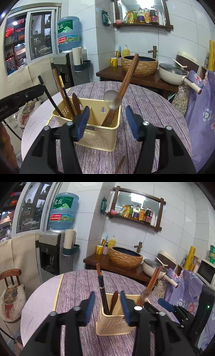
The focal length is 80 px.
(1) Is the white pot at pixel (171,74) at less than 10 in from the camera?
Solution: no
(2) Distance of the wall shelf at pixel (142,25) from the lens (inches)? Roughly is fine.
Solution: approx. 28 in
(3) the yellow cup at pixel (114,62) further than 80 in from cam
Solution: no
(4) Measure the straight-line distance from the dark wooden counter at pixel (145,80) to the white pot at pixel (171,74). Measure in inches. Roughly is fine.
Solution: approx. 9 in
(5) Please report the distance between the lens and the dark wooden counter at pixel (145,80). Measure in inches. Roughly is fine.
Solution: approx. 24 in
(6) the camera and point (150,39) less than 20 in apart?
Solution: no
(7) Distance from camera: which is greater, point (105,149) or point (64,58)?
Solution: point (64,58)
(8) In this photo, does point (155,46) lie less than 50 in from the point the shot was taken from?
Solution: yes
